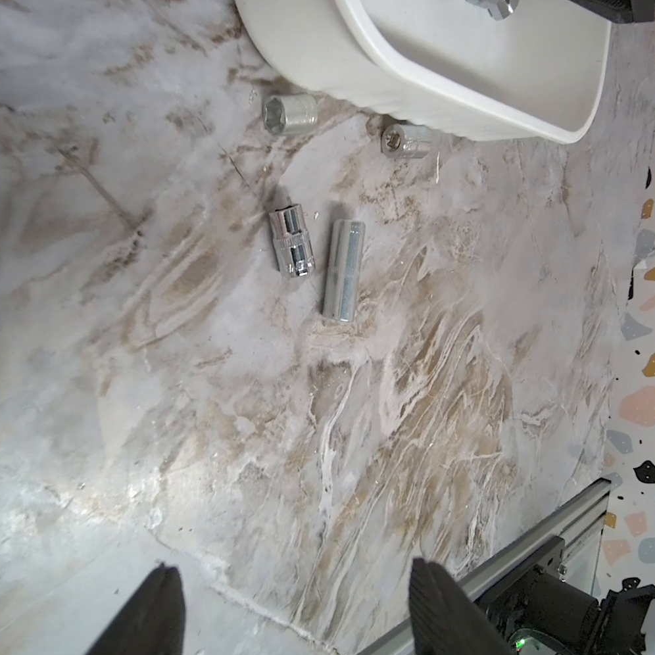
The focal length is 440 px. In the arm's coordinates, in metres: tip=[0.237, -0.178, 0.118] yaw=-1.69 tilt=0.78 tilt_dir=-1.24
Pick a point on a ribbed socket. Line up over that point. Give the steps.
Ribbed socket: pixel (291, 241)
Where the gripper would land: (119, 442)
Gap right in the image: about 0.074 m
Gap up in the image: about 0.072 m
Image right, in the arm's axes = (cos(yaw), sin(yaw)) = (cos(-1.69), sin(-1.69)) = (-0.119, -0.993)
Image up, in the arm's axes = (-sin(yaw), cos(yaw)) = (0.993, -0.119)
Move = gap right * image right + gap up * image up = 0.074 * (-0.119, -0.993) + 0.072 * (0.993, -0.119) = (0.063, -0.082) m
Goal = tip + move = (0.237, -0.178) + (0.063, -0.082) = (0.300, -0.260) m
Length of the move = sqrt(0.063^2 + (-0.082)^2) = 0.103 m
Lined up already (within 0.02 m)? 0.103 >= 0.02, so no
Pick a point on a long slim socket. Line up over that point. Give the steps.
Long slim socket: pixel (344, 269)
Where the gripper would land: (119, 442)
Gap right in the image: about 0.108 m
Gap up in the image: about 0.060 m
Image right, in the arm's axes = (cos(yaw), sin(yaw)) = (cos(-1.69), sin(-1.69)) = (-0.119, -0.993)
Image up, in the arm's axes = (-sin(yaw), cos(yaw)) = (0.993, -0.119)
Move = gap right * image right + gap up * image up = 0.108 * (-0.119, -0.993) + 0.060 * (0.993, -0.119) = (0.047, -0.114) m
Goal = tip + move = (0.237, -0.178) + (0.047, -0.114) = (0.284, -0.292) m
Length of the move = sqrt(0.047^2 + (-0.114)^2) = 0.123 m
Lined up already (within 0.02 m)? 0.123 >= 0.02, so no
